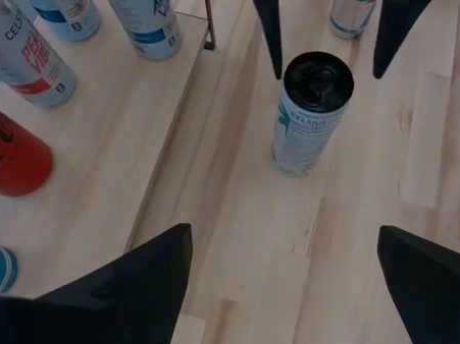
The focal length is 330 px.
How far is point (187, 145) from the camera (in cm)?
40.1
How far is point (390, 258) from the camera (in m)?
0.10
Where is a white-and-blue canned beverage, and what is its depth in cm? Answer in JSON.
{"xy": [147, 15], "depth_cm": 31.5}
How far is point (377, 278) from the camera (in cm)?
36.7
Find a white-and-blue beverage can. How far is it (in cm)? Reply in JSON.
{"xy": [317, 87], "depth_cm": 25.3}
